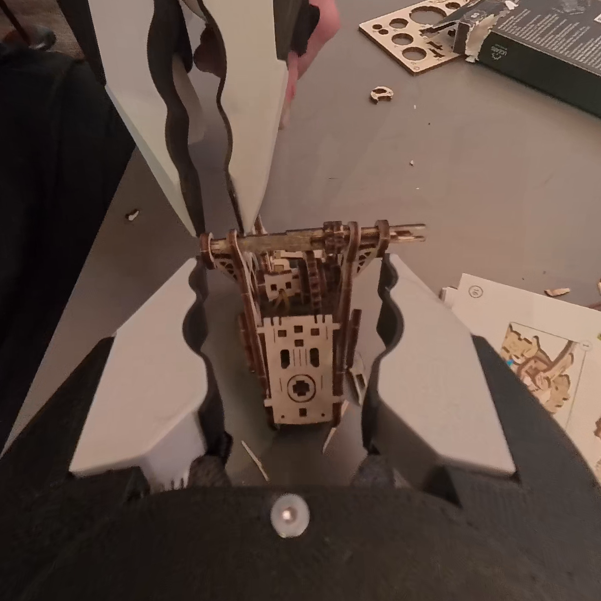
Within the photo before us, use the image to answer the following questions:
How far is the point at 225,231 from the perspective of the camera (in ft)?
0.715

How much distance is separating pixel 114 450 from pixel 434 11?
0.439 m

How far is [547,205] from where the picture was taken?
21.7 cm

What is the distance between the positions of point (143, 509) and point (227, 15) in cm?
14.3

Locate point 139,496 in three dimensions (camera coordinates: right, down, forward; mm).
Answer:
(-29, 35, 59)

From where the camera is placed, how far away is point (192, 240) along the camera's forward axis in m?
0.215

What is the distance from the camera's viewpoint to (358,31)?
0.308m

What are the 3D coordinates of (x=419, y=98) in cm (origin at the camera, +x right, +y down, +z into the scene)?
(9.7, -16.8, 26.6)

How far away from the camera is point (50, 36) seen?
1.531 m

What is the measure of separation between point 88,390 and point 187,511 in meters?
0.039

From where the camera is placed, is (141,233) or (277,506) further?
(141,233)

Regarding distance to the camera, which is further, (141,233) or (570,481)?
(141,233)

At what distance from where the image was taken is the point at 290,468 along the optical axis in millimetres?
160

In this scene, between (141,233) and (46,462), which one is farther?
(141,233)

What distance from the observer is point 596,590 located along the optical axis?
48 mm

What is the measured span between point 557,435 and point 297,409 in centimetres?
9.9

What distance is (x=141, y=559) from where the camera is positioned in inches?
1.80

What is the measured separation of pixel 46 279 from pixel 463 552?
0.815 ft

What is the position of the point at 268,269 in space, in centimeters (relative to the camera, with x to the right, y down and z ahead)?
(-1.5, -1.5, 15.1)

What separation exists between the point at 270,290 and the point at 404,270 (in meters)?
0.062

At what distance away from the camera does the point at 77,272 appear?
214mm
